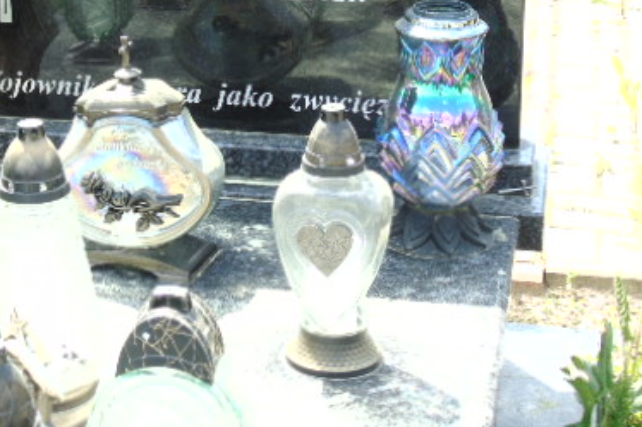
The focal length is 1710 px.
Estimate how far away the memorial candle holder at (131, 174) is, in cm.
230.9
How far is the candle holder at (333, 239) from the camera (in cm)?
199.1
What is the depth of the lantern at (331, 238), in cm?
199.1
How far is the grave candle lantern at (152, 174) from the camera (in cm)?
230.9
